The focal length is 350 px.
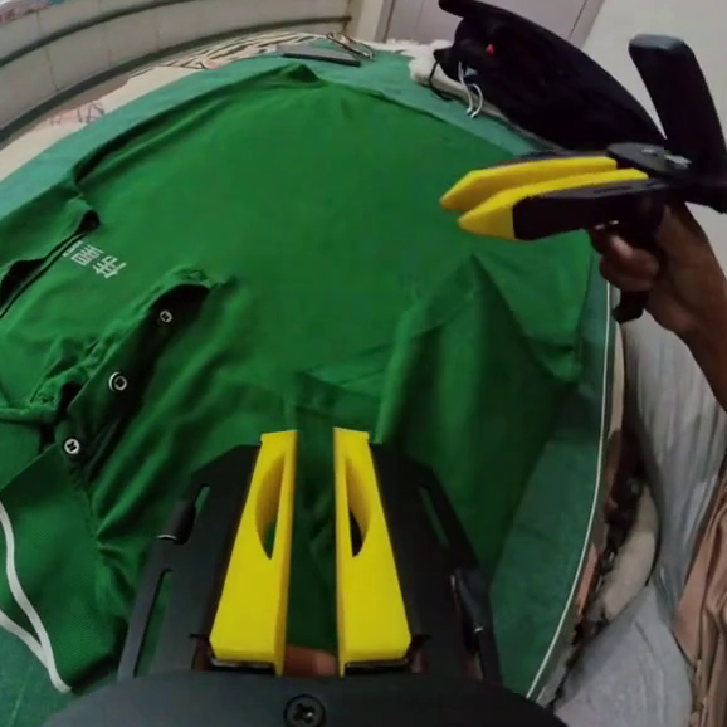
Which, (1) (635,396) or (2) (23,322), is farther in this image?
(1) (635,396)

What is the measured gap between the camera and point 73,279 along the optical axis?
267mm

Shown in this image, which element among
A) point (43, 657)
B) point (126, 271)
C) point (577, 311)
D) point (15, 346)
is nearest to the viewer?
point (43, 657)

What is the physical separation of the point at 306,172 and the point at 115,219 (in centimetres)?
22.9

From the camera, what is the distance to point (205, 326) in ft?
0.862

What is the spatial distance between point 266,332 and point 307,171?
0.256 meters

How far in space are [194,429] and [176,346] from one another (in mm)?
73

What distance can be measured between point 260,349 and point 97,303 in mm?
160

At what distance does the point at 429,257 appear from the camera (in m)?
0.370

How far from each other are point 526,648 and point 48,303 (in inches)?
19.32

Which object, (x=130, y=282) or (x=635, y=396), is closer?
(x=130, y=282)

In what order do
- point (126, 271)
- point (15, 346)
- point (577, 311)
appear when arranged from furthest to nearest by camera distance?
point (577, 311) > point (126, 271) > point (15, 346)

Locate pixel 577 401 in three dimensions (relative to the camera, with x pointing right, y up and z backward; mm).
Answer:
(211, -28, -315)

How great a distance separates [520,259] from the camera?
0.406 metres

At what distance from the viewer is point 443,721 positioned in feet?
0.116

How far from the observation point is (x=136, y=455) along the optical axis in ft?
0.629

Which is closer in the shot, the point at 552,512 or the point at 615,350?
the point at 552,512

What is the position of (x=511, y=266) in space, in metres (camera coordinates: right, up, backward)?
(0.171, 0.118, -0.396)

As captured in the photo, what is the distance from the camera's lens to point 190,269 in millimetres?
293

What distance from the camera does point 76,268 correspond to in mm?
276

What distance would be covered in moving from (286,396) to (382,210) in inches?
10.37

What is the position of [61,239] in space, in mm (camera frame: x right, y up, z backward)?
(-319, 158, -292)

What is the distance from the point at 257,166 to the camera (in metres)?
0.404
